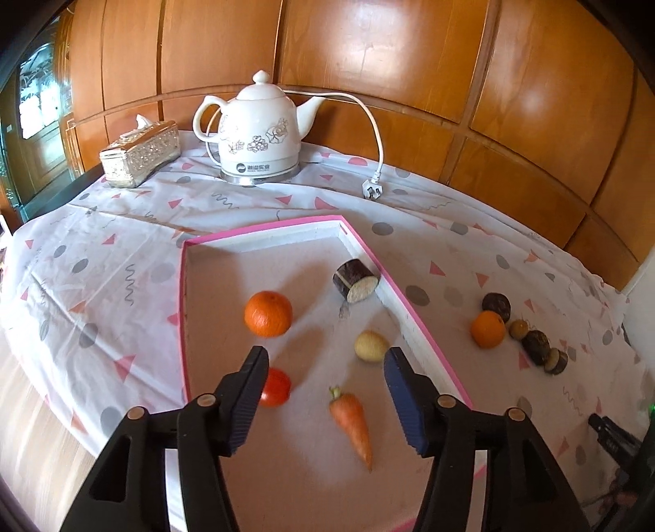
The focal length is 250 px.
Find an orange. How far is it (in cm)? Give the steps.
Pixel: (269, 313)
Edge pixels: (244, 314), (292, 314)
Size in pixels = 292 - 244 = 48 px
Actual size ≈ 3.7 cm
Distance from the camera = focal length · actual size / size in pixels = 250 · 3.7 / 48 = 19.3 cm
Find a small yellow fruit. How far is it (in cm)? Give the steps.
Pixel: (371, 346)
Edge pixels: (363, 360), (378, 333)
Size in pixels = √((378 - 363)² + (360 - 333)²) = 31 px
Actual size ≈ 2.4 cm
Distance from the camera = focal length · actual size / size in pixels = 250 · 2.4 / 31 = 19.4 cm
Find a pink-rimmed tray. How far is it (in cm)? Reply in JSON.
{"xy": [297, 475], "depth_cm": 13.2}
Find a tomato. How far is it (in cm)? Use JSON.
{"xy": [276, 390], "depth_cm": 15.3}
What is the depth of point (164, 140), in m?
0.391
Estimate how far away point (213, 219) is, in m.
0.307
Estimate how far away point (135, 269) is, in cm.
23.5
